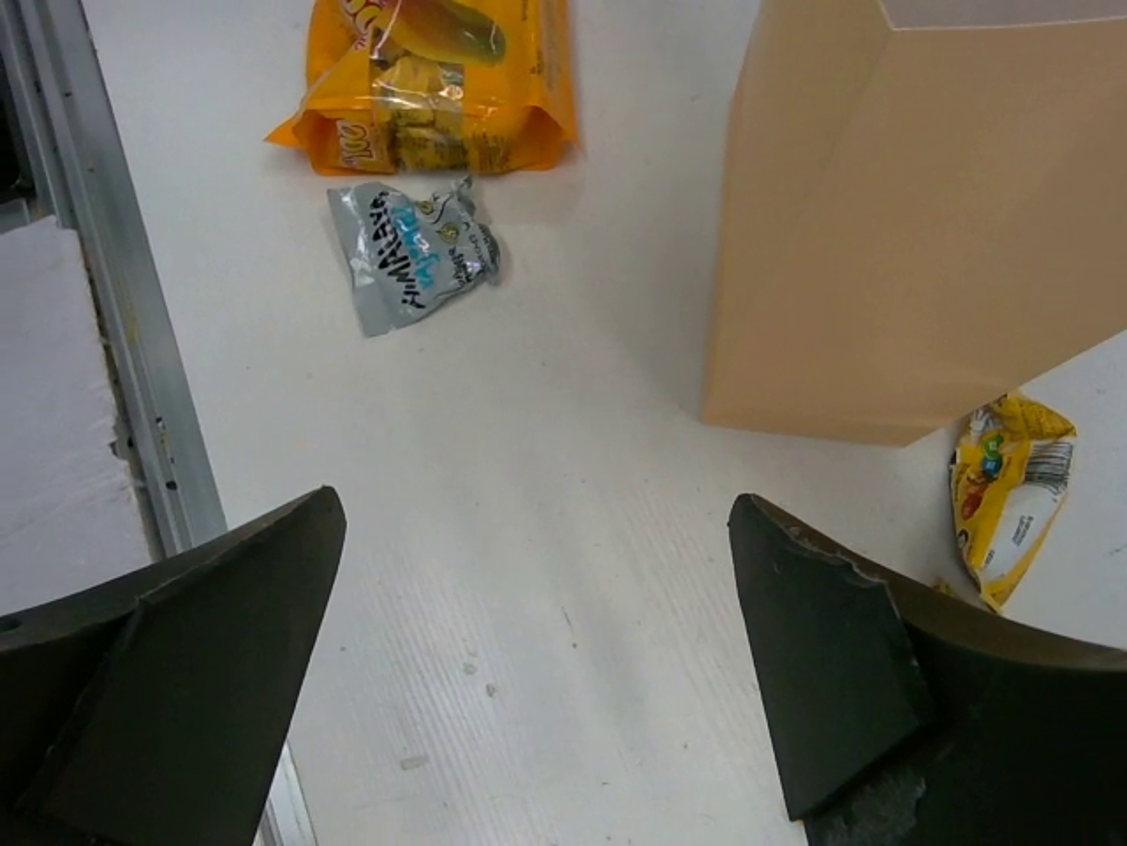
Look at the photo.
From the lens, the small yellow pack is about 33.3 centimeters away.
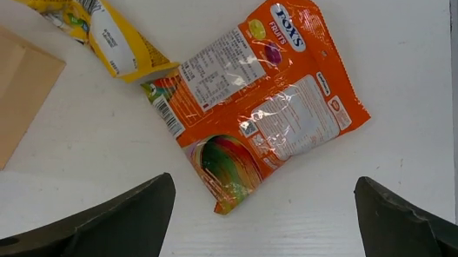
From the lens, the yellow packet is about 26.2 centimeters away.
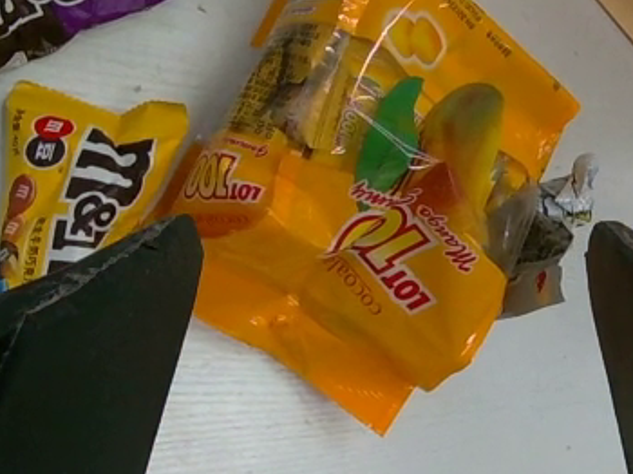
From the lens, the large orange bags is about 28.7 centimeters away.
